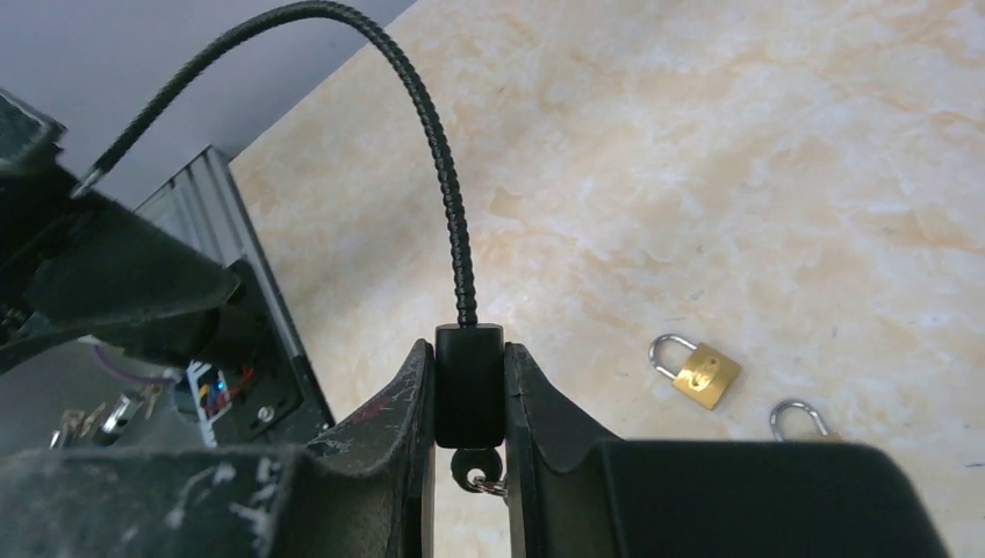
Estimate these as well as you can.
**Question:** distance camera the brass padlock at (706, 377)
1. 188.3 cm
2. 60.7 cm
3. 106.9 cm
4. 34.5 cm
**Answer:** 4

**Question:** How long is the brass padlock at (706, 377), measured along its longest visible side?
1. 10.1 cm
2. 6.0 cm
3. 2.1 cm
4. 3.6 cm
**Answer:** 2

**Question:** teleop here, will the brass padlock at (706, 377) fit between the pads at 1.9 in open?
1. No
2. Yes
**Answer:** 2

